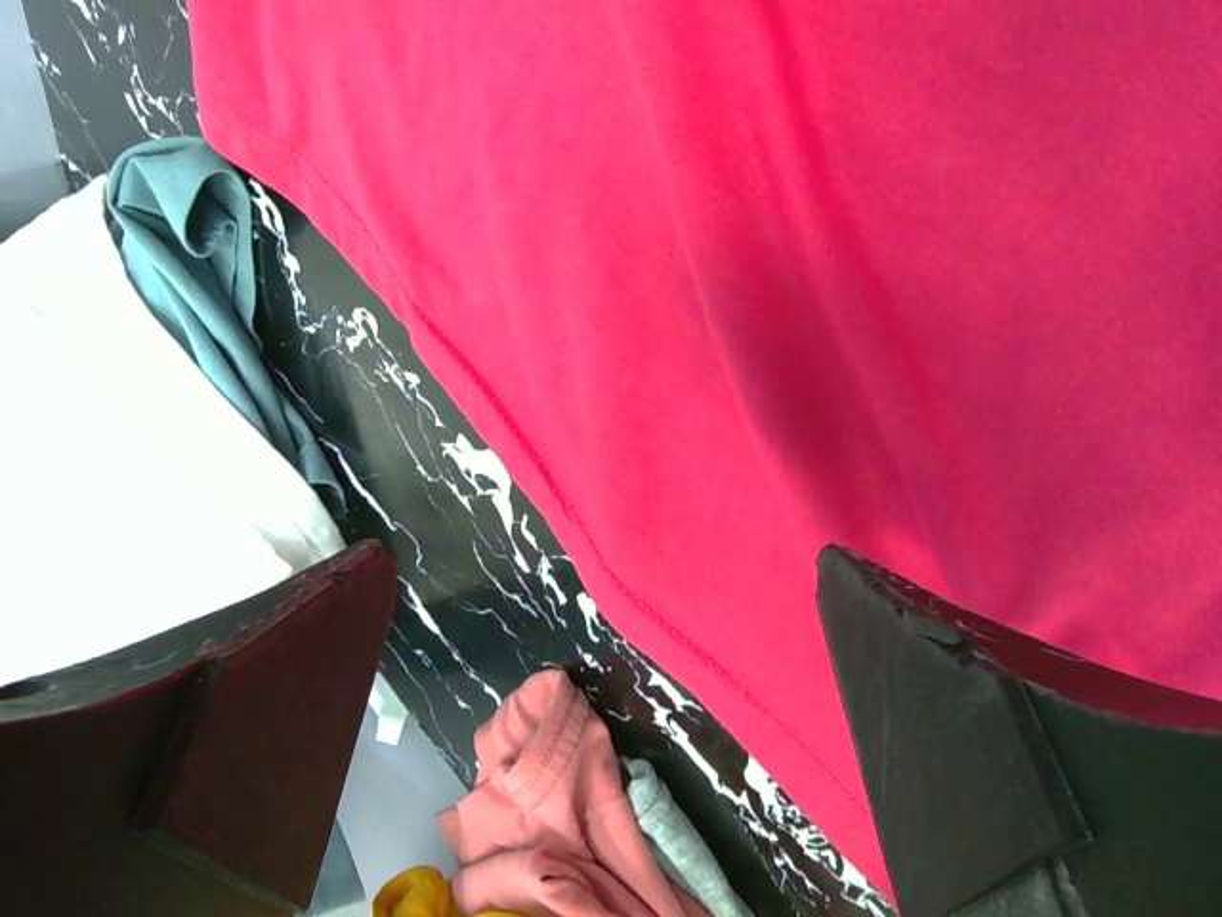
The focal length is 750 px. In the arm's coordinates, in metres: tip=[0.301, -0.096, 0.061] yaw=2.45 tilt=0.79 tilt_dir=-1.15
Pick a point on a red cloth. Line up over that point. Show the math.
Red cloth: pixel (774, 277)
Spot straight below the gripper: (741, 470)
Error right in the picture ≈ 0.003 m
Error up in the picture ≈ 0.048 m
Picture right, in the arm's axes = (cos(yaw), sin(yaw)) = (cos(2.45), sin(2.45)) = (-0.770, 0.638)
Picture up, in the arm's axes = (-sin(yaw), cos(yaw)) = (-0.638, -0.770)
Move = error right * picture right + error up * picture up = 0.003 * (-0.770, 0.638) + 0.048 * (-0.638, -0.770) = (-0.033, -0.035) m
Goal = tip + move = (0.301, -0.096) + (-0.033, -0.035) = (0.268, -0.131) m
Distance to move = sqrt((-0.033)^2 + (-0.035)^2) = 0.048 m
Lined up already (within 0.02 m)? 0.048 >= 0.02, so no
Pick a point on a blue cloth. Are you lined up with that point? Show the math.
Blue cloth: pixel (176, 199)
Spot straight below the gripper: (741, 470)
Error right in the picture ≈ -0.265 m
Error up in the picture ≈ 0.028 m
Picture right, in the arm's axes = (cos(yaw), sin(yaw)) = (cos(2.45), sin(2.45)) = (-0.770, 0.638)
Picture up, in the arm's axes = (-sin(yaw), cos(yaw)) = (-0.638, -0.770)
Move = error right * picture right + error up * picture up = -0.265 * (-0.770, 0.638) + 0.028 * (-0.638, -0.770) = (0.186, -0.191) m
Goal = tip + move = (0.301, -0.096) + (0.186, -0.191) = (0.487, -0.287) m
Distance to move = sqrt(0.186^2 + (-0.191)^2) = 0.267 m
Lined up (within 0.02 m)? 0.267 >= 0.02, so no
